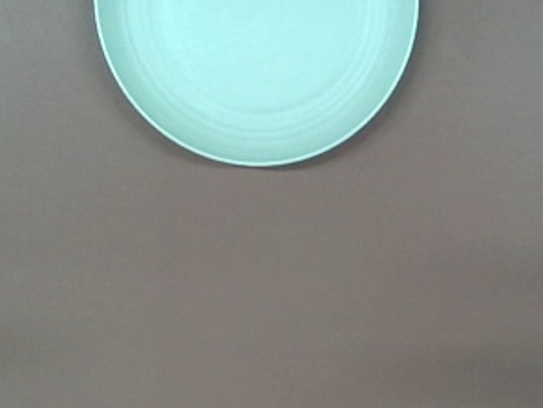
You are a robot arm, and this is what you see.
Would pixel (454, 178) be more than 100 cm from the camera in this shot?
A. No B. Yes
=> A. No
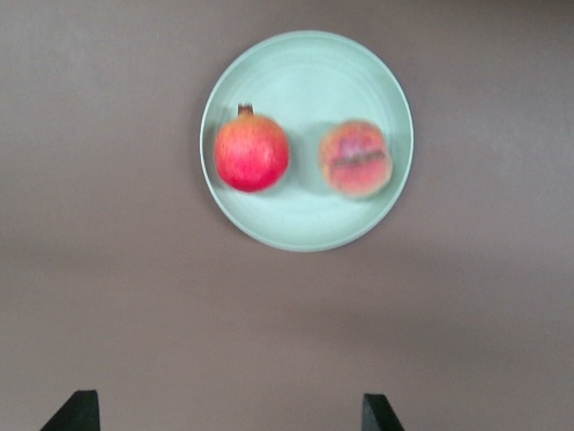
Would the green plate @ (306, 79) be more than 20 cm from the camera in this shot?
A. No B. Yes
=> B. Yes
